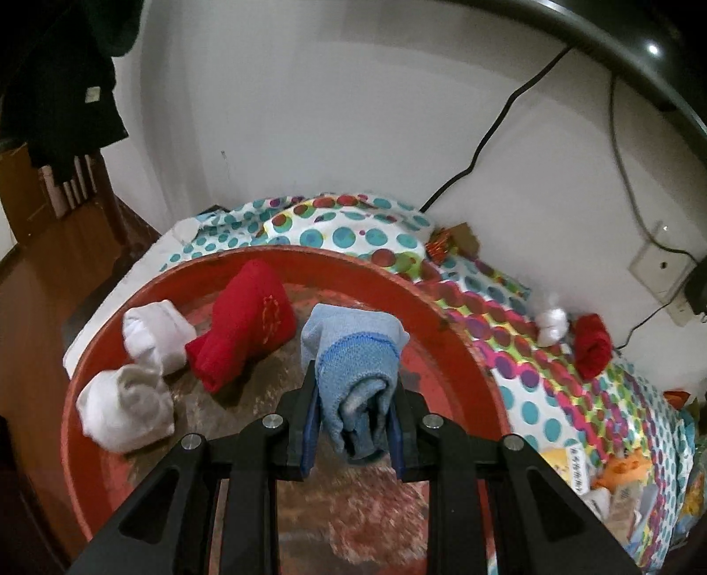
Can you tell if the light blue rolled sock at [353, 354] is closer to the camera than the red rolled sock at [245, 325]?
yes
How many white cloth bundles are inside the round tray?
There are two white cloth bundles in the tray.
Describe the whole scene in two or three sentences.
A black gripper holds a light blue rolled sock over a worn, round red tray, with white and red rolled cloth items also in the tray. The tray sits on a table with a colourful polka-dot cloth, where some other small items and packets lie. Behind it are a white wall with black cables, part of a dark screen at the top right, and dark clothing hanging at the left.
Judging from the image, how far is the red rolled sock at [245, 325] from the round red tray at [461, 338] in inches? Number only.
6.3
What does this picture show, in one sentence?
It shows a black gripper holding a blue rolled sock above a round red tray on a table with a dotted cloth.
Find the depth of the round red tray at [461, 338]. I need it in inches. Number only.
7.9
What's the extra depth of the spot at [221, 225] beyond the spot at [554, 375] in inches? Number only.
10.0
